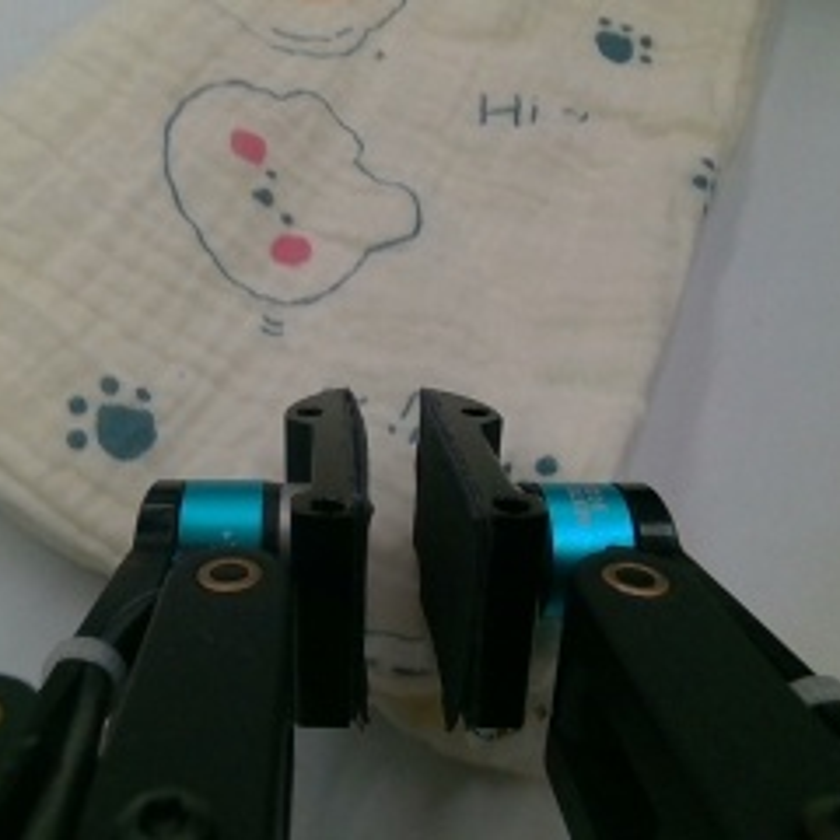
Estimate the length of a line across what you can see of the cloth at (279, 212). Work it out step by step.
Actual size ≈ 13.8 cm
Endpoints: (16, 82), (646, 393)
Size in the image = √((646 − 16)² + (393 − 82)²) = 703 px
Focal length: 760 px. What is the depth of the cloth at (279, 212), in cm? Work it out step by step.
Distance = focal length × actual size / size in the image = 760 × 13.8 / 703 = 14.9 cm
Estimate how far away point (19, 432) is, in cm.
12.1
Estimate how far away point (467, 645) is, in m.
0.077
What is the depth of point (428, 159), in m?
0.170
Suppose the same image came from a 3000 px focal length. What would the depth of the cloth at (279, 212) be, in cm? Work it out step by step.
Distance = focal length × actual size / size in the image = 3000 × 13.8 / 703 = 58.9 cm
